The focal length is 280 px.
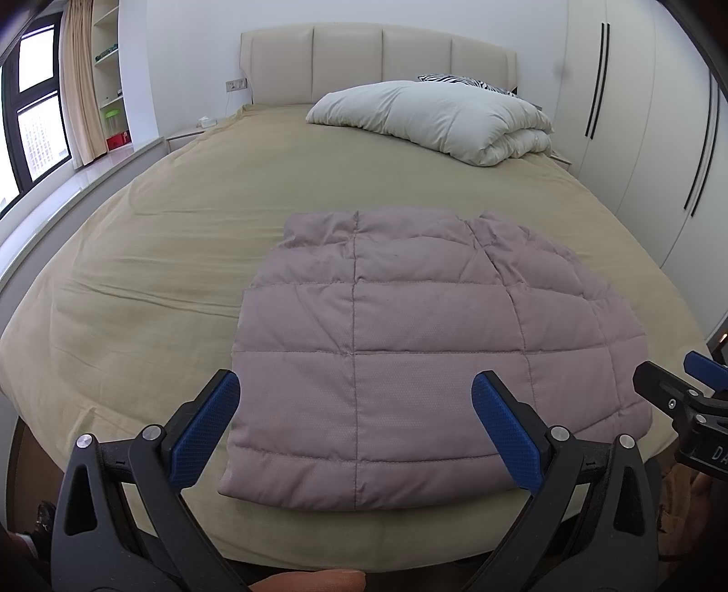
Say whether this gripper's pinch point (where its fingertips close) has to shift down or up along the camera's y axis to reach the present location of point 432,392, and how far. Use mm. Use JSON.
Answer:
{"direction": "down", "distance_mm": 38}

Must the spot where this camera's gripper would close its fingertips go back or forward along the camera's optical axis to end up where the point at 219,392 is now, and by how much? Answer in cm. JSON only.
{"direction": "back", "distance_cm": 4.1}

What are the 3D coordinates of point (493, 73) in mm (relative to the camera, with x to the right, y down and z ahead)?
(890, -1463, 1263)

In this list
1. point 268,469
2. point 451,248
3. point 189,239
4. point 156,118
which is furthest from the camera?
point 156,118

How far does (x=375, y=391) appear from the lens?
19.8 centimetres

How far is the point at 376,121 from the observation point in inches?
32.09

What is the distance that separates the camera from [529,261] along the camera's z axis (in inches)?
11.80

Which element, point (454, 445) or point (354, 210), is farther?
point (354, 210)

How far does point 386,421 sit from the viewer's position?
0.181 meters

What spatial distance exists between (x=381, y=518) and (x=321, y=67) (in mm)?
1908

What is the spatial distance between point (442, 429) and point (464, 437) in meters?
0.018

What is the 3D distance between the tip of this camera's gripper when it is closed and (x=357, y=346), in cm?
9.3

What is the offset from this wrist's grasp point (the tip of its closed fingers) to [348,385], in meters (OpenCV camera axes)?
(-0.008, 0.033, 0.072)

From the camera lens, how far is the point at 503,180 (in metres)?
0.626

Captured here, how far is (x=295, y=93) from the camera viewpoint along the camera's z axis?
4.520ft

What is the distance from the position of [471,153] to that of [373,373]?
2.267ft

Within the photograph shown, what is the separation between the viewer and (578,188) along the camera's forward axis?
66.7 centimetres

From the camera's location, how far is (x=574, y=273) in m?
0.284

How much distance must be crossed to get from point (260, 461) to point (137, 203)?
28.50 inches

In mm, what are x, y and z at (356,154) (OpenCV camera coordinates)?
(-9, -389, 716)

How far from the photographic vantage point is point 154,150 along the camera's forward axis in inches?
52.57

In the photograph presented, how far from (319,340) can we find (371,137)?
0.873 metres

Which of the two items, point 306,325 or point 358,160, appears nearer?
point 306,325

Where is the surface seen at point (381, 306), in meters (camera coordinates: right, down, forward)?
(0.019, 0.011, 0.240)

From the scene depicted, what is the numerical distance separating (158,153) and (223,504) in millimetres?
2082

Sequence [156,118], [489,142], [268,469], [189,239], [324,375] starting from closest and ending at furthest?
[268,469] → [324,375] → [189,239] → [489,142] → [156,118]

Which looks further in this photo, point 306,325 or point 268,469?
point 306,325
